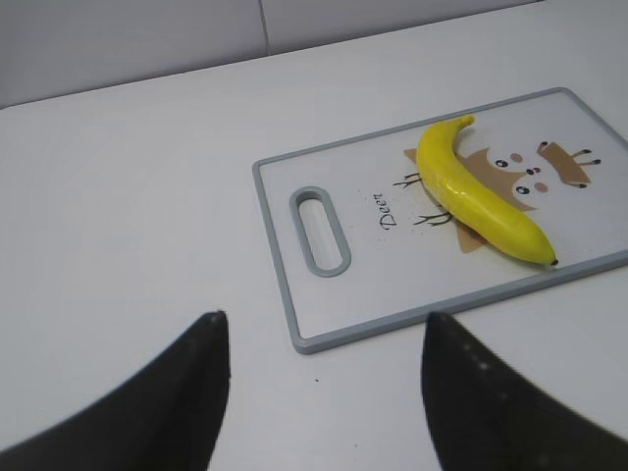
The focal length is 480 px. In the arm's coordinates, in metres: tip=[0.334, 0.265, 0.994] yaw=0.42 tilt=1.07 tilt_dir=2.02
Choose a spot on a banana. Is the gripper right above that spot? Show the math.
Banana: pixel (474, 205)
Where the gripper would land: below the picture
Error right in the picture: about 0.120 m
Error up in the picture: about 0.225 m
Picture right, in the arm's axes = (cos(yaw), sin(yaw)) = (cos(0.42), sin(0.42)) = (0.913, 0.408)
Picture up, in the arm's axes = (-sin(yaw), cos(yaw)) = (-0.408, 0.913)
Move = error right * picture right + error up * picture up = 0.120 * (0.913, 0.408) + 0.225 * (-0.408, 0.913) = (0.018, 0.254) m
Goal = tip + move = (0.334, 0.265) + (0.018, 0.254) = (0.352, 0.519) m
Distance to move = sqrt(0.018^2 + 0.254^2) = 0.255 m
Lined up (within 0.02 m)? 0.255 >= 0.02, so no
